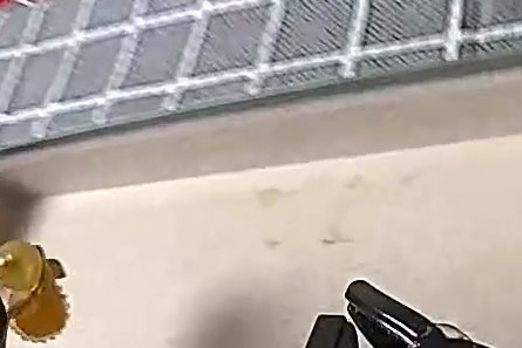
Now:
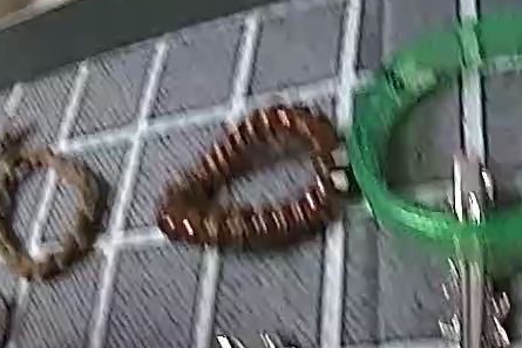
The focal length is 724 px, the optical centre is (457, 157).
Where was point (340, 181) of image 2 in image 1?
out of view
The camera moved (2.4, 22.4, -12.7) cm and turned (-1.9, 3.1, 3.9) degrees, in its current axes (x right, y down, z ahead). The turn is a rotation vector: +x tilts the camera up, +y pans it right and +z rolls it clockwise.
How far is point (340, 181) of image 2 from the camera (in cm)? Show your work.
Same point in image 1: out of view, so can't triangulate
Depth by eye ≈ 19.4 cm
